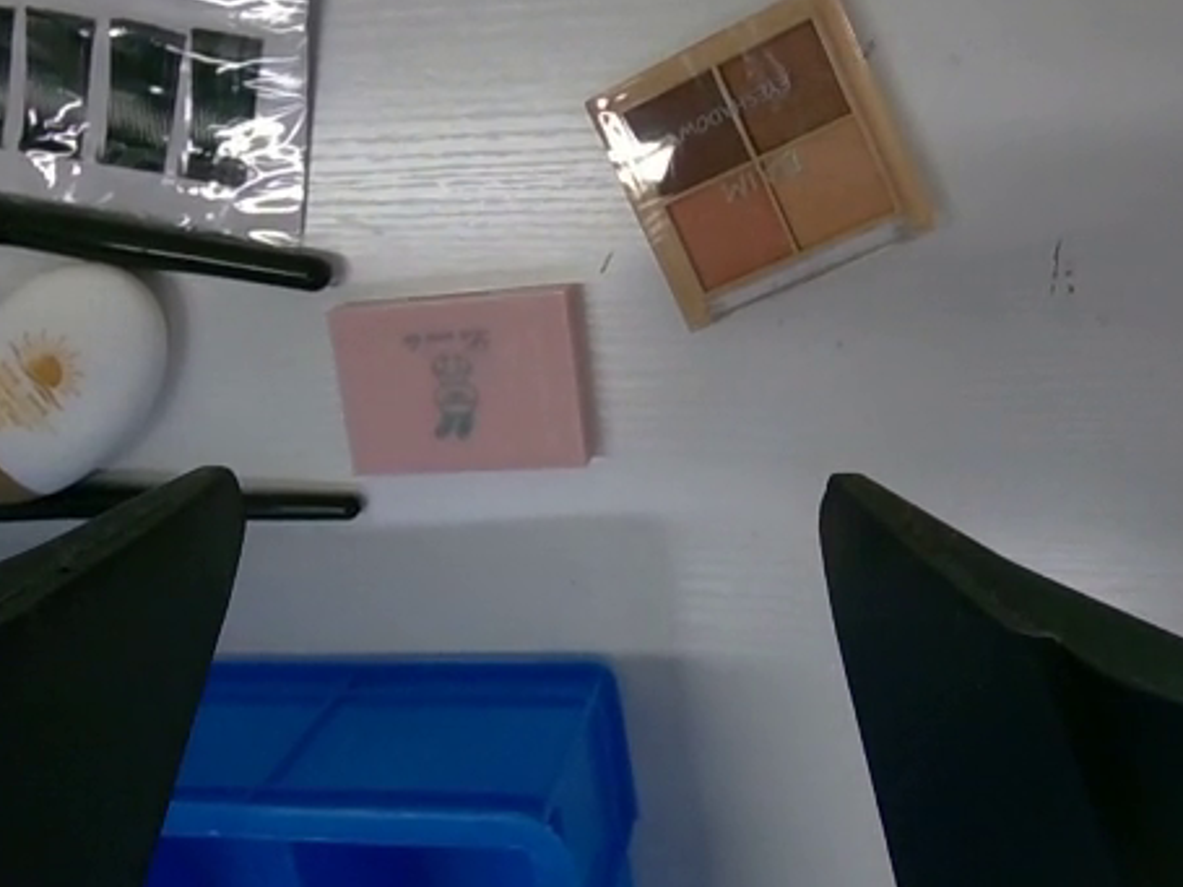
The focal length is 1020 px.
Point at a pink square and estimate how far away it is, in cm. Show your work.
Position in the image: (453, 381)
Endpoints: (342, 394), (586, 374)
Apparent size = sqrt((586 - 342)^2 + (394 - 374)^2) = 245 px
True size ≈ 7.4 cm
Depth = focal length * true size / apparent size = 1020 * 7.4 / 245 = 30.8 cm
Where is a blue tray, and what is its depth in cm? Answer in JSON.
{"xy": [391, 825], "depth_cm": 24.4}
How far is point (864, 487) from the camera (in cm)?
13.5
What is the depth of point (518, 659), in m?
0.32
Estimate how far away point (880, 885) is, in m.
0.31
